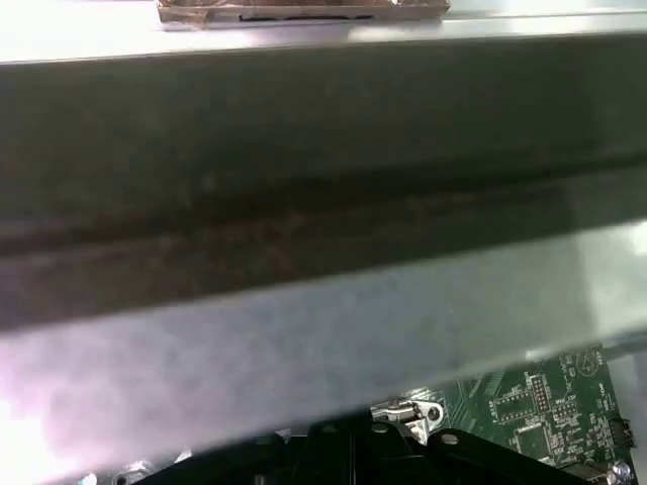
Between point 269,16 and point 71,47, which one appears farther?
point 269,16

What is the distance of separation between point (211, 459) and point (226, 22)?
0.662ft

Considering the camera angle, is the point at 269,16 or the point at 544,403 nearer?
the point at 544,403

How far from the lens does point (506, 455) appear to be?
96 mm

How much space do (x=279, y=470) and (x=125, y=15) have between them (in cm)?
21.3

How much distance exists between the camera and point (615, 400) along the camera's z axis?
0.639ft

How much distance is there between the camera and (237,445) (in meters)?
0.095

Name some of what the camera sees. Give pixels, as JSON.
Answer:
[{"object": "grey case wall", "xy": [324, 202]}]

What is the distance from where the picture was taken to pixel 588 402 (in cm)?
19.2

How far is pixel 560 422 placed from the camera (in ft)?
0.613

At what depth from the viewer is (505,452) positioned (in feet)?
0.318

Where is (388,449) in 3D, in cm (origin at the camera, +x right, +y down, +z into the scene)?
(1.6, 4.9, 9.6)

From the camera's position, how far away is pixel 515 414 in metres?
0.183

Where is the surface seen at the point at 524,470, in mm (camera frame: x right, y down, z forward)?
(46, 50, 90)

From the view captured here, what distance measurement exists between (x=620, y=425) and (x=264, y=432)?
18.9 cm

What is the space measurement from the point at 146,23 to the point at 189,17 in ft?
0.070

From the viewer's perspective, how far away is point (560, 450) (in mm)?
185
